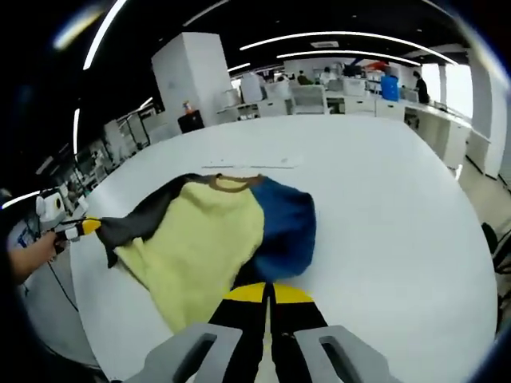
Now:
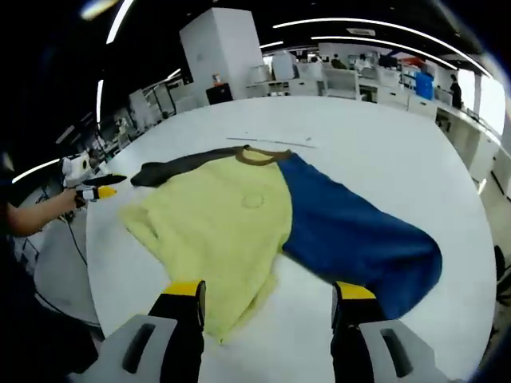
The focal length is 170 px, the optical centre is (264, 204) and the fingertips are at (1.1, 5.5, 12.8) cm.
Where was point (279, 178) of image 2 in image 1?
[253, 202]
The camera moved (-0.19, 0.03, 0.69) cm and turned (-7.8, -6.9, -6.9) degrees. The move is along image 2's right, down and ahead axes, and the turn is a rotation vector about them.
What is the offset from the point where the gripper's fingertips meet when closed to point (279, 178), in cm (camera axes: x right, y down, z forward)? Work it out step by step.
In image 1: (253, 202)
Lens distortion: small
Without the rotation = (253, 202) rotated by (7.8, 6.9, 6.9) degrees = (275, 179)
Disparity in x = 275 - 279 = -4 px, too small to triangulate
Depth by eye: about 28.8 cm
Right of the camera = (x - centre x) * depth / focal length = (279 - 264) * 28.8 / 170 = 2.5 cm
Down from the camera = (y - centre y) * depth / focal length = (178 - 204) * 28.8 / 170 = -4.4 cm
Offset = (right, down, depth) - fingertips = (2.5, -4.4, 28.8) - (1.1, 5.5, 12.8) = (1.4, -9.9, 16.0) cm
If I closed now, would that point be between the fingertips? no
